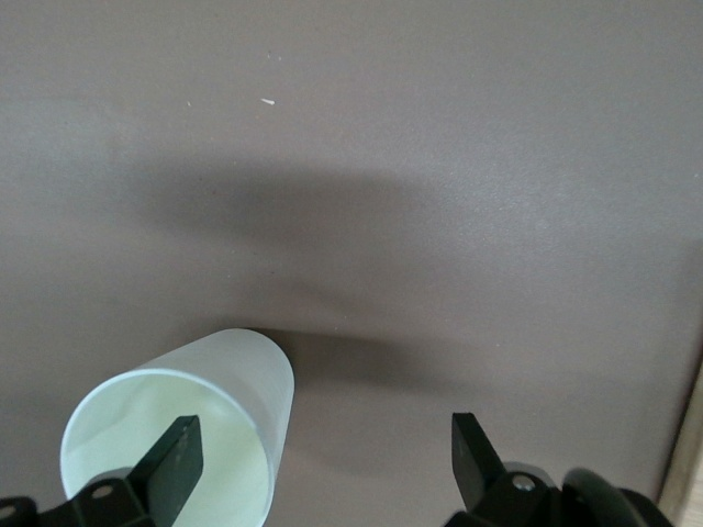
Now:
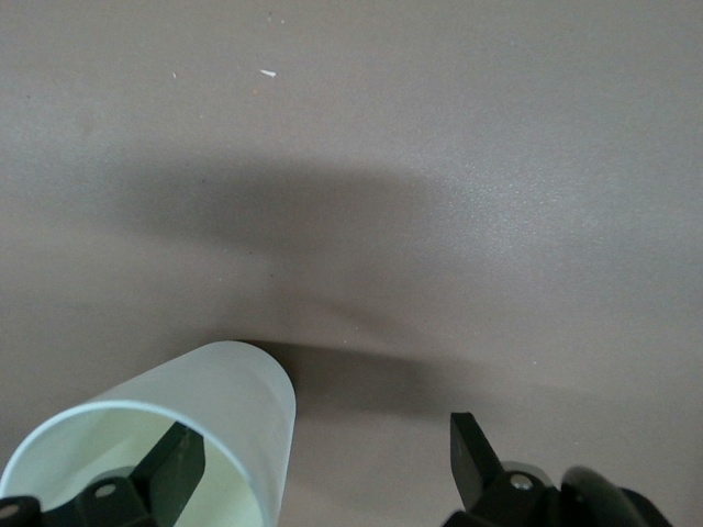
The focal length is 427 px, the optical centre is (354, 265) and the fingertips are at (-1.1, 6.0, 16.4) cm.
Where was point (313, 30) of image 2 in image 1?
[306, 65]
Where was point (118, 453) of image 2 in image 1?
[153, 412]
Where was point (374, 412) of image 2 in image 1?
[362, 387]
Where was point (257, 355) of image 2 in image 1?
[261, 341]
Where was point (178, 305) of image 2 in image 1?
[193, 298]
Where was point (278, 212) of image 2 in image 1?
[278, 218]
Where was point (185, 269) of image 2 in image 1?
[198, 268]
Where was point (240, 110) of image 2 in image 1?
[244, 133]
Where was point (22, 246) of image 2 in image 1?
[60, 249]
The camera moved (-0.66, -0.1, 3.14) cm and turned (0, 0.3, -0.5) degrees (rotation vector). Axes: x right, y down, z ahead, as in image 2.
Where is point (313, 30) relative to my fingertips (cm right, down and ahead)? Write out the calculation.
In image 1: (306, 65)
Lens distortion: small
With the camera's turn undone = (306, 65) rotated by (0, -0.3, 0.5) degrees = (305, 64)
Parallax in y = 64 - 30 = 34 px
Pixels from centre = 64 - 265 = -201 px
Depth = (focal length * move down - pixels from centre * move ahead) / parallax = (427 * (-0.1) - (-201) * 3.14) / 34 = (-42.7 - (-631.14)) / 34 = 588.44 / 34 = 17.3 cm
Right of the camera = (x - centre x) * depth / focal length = (313 - 354) * 17.3 / 427 = -1.7 cm
Down from the camera = (y - centre y) * depth / focal length = (30 - 265) * 17.3 / 427 = -9.5 cm
From the fingertips = (right, down, depth) - fingertips = (-1.7, -9.5, 17.3) - (-1.1, 6.0, 16.4) = (-0.6, -15.5, 0.9) cm
Between the fingers? no
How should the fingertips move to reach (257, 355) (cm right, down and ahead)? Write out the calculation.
In image 1: (261, 341)
Lens distortion: small
With the camera's turn undone = (261, 341) rotated by (0, -0.3, 0.5) degrees = (258, 340)
Parallax in y = 340 - 355 = -15 px
Pixels from centre = 340 - 265 = 75 px
Depth = (focal length * move down - pixels from centre * move ahead) / parallax = (427 * (-0.1) - 75 * 3.14) / (-15) = (-42.7 - 235.5) / (-15) = -278.2 / (-15) = 18.5 cm
Right of the camera = (x - centre x) * depth / focal length = (257 - 354) * 18.5 / 427 = -4.2 cm
Down from the camera = (y - centre y) * depth / focal length = (355 - 265) * 18.5 / 427 = 3.9 cm
From the fingertips = (right, down, depth) - fingertips = (-4.2, 3.9, 18.5) - (-1.1, 6.0, 16.4) = (-3.1, -2.1, 2.1) cm
Between the fingers? no
